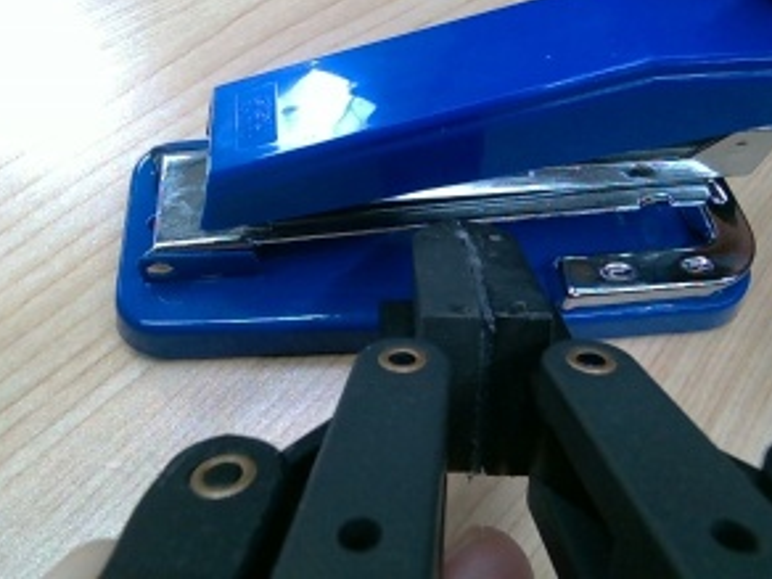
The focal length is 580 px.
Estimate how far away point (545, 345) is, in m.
0.06
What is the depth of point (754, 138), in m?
0.11
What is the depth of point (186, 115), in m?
0.15
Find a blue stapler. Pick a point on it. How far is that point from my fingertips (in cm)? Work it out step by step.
Where the fingertips would meet: pixel (453, 272), depth ≈ 11.2 cm
Blue stapler: pixel (559, 117), depth ≈ 8.8 cm
Forward = object depth − fingertip depth = 8.8 − 11.2 = -2.4 cm
Right of the fingertips ≈ 1.4 cm
Down from the fingertips ≈ -2.4 cm
Distance = √(forward² + right² + down²) = √((-2.4)² + 1.4² + (-2.4)²) = 3.7 cm
